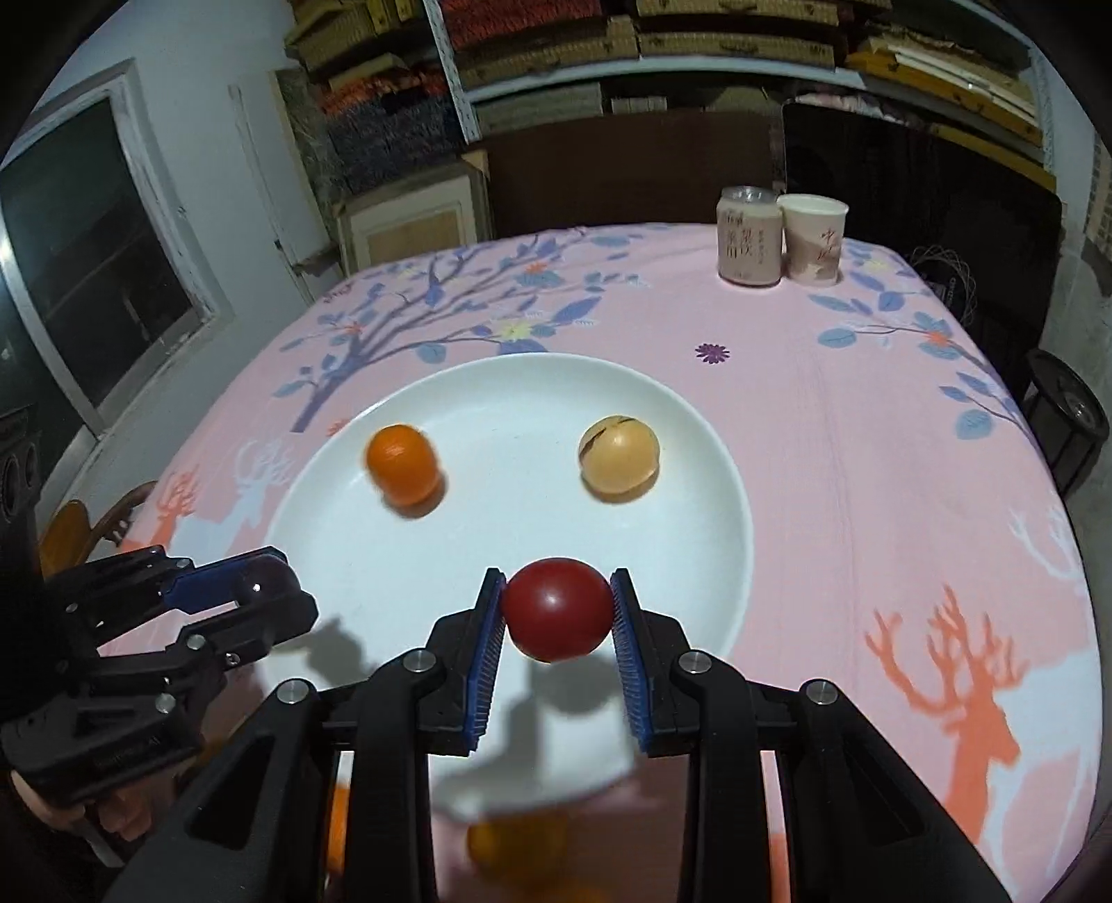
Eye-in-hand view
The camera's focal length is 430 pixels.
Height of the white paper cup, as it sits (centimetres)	8.3
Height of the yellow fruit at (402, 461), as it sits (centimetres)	5.0
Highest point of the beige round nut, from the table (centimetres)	4.0
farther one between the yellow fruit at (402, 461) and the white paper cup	white paper cup
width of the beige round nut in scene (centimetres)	4.0
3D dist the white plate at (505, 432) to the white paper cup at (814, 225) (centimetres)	33.5
